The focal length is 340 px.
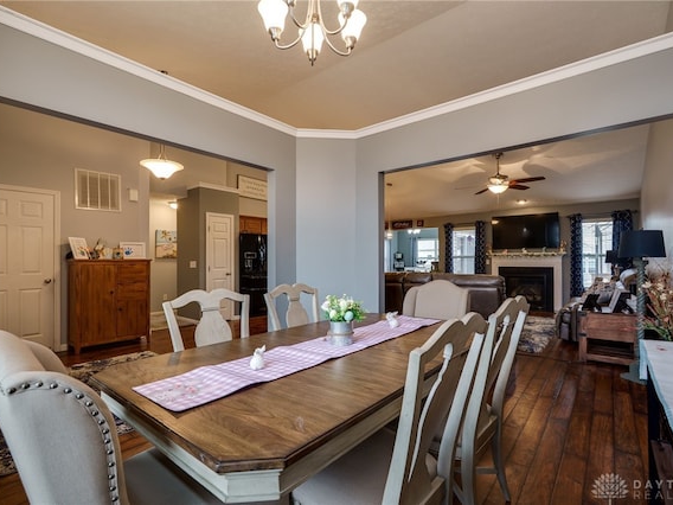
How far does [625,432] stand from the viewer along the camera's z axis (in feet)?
7.39

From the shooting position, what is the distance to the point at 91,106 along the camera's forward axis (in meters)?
2.24

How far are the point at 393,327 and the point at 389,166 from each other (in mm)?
1885

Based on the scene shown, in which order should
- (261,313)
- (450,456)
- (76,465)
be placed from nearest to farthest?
(76,465) < (450,456) < (261,313)

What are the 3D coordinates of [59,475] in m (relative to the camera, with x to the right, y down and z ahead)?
(-0.57, 0.46, 0.71)

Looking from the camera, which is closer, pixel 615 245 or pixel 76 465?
pixel 76 465

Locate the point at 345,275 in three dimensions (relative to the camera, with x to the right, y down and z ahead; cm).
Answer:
(10, 25, 375)

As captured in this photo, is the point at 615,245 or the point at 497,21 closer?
the point at 497,21

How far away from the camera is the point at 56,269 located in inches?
174

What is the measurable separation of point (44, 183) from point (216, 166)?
274 centimetres

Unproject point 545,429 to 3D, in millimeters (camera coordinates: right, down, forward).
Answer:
(1449, 1224, 2310)

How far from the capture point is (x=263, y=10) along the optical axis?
5.77 feet

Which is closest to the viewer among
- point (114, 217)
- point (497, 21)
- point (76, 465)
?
point (76, 465)

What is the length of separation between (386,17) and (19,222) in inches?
184

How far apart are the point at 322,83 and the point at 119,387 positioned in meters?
3.55

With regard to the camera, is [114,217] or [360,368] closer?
[360,368]

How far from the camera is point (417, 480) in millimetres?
1041

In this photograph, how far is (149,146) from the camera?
5401 mm

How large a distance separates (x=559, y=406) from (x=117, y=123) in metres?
3.91

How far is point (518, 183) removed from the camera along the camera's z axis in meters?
6.04

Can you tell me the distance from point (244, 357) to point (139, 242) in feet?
14.4

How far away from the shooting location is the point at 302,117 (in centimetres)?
477

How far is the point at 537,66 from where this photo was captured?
342 cm
